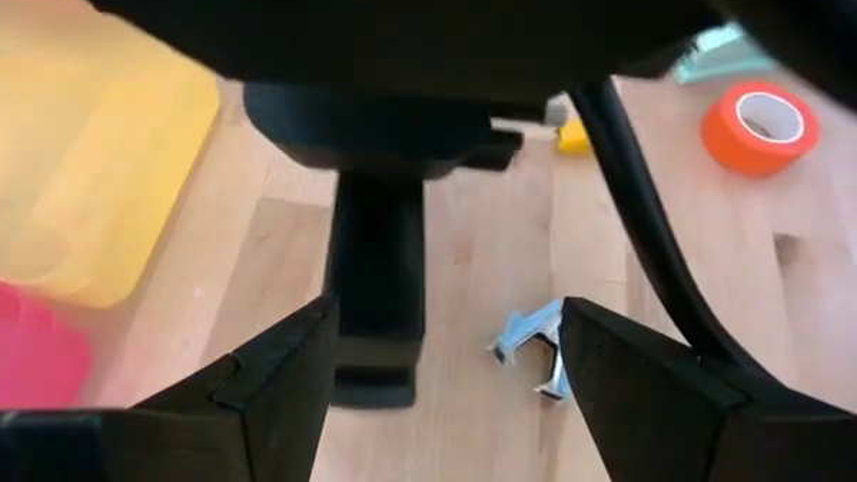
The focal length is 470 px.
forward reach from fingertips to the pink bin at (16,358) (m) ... 0.117
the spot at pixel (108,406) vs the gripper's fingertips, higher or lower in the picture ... lower
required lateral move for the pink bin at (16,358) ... left
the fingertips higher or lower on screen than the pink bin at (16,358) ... higher
